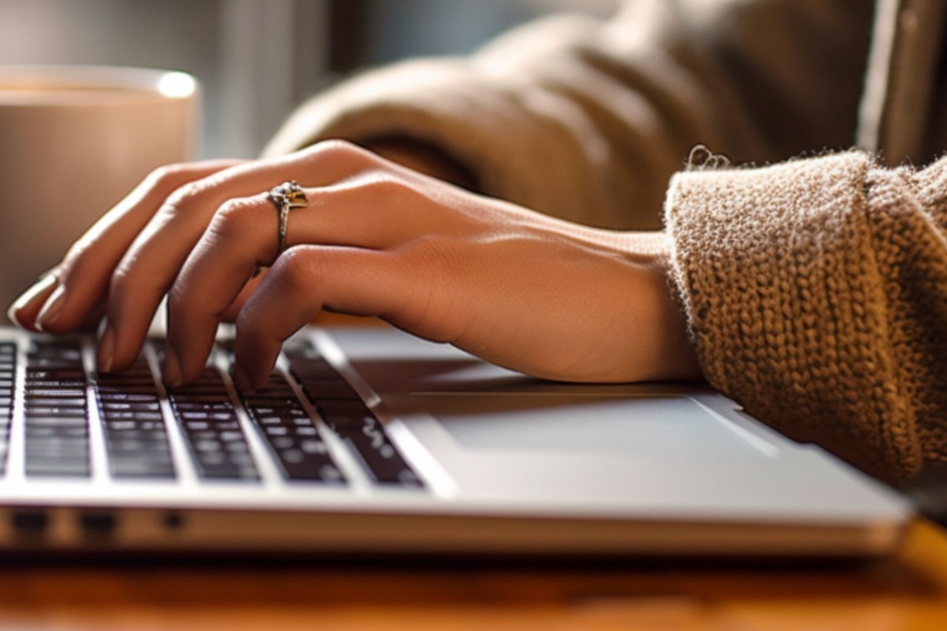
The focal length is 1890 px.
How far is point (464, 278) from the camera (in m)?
0.452
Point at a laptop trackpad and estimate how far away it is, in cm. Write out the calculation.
Position in the image: (584, 424)
Edges: (409, 402), (756, 440)
Size in the image = √((756 − 409)² + (440 − 402)²) = 349 px
Physical size ≈ 7.7 cm
Depth = focal length × physical size ÷ size in the image = 1890 × 7.7 ÷ 349 = 41.7 cm
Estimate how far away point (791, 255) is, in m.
0.428
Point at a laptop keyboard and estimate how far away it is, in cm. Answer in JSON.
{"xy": [133, 421], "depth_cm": 40.6}
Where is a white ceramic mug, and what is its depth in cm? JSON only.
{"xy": [35, 165], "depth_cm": 53.4}
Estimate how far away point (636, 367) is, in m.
0.460
